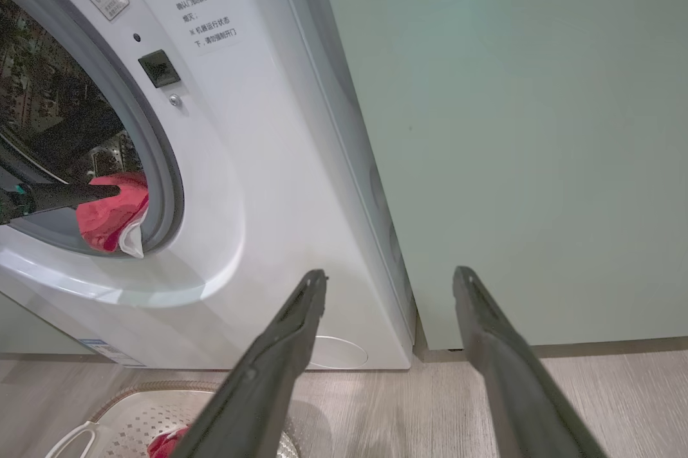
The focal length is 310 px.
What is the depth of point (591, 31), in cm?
16.9
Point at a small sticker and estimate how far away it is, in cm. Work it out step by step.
Location: (96, 344)
Edge pixels: (86, 339), (135, 366)
Apparent size = √((135 - 86)² + (366 - 339)²) = 56 px
Physical size ≈ 10.3 cm
Distance = focal length · physical size / apparent size = 310 · 10.3 / 56 = 57.0 cm
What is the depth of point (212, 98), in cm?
21.0
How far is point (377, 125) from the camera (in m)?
0.218
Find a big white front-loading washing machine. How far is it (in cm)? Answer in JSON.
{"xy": [242, 137], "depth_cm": 22.8}
